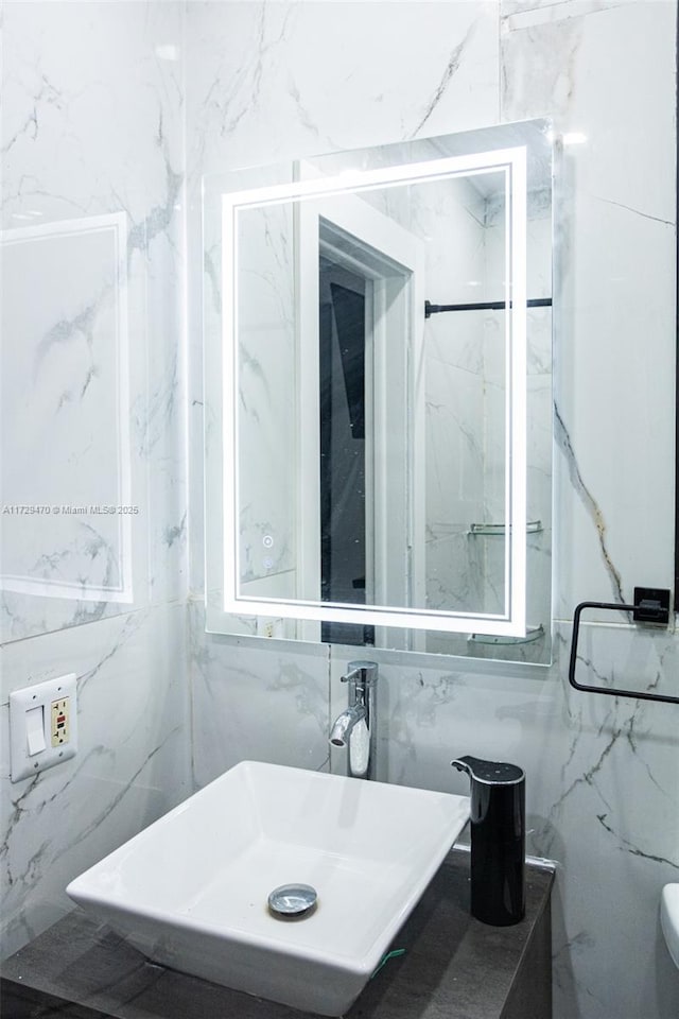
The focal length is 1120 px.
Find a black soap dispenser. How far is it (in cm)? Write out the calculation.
Pixel: (495, 840)
Edges: (491, 761), (502, 925)
Size in pixels = √((502 - 491)² + (925 - 761)²) = 164 px
Actual size ≈ 19.3 cm
Depth = focal length × actual size / size in pixels = 1120 × 19.3 / 164 = 131.8 cm
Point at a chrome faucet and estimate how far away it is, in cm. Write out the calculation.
Pixel: (359, 720)
Edges: (355, 777), (362, 661)
Size in pixels = √((362 - 355)² + (777 - 661)²) = 116 px
Actual size ≈ 15.2 cm
Depth = focal length × actual size / size in pixels = 1120 × 15.2 / 116 = 146.8 cm
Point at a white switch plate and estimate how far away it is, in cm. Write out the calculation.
Pixel: (21, 726)
Edges: (19, 781), (59, 676)
Size in pixels = √((59 - 19)² + (781 - 676)²) = 112 px
Actual size ≈ 13.5 cm
Depth = focal length × actual size / size in pixels = 1120 × 13.5 / 112 = 135.0 cm
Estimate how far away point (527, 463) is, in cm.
141.6
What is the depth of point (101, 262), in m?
1.461
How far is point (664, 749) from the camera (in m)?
1.369
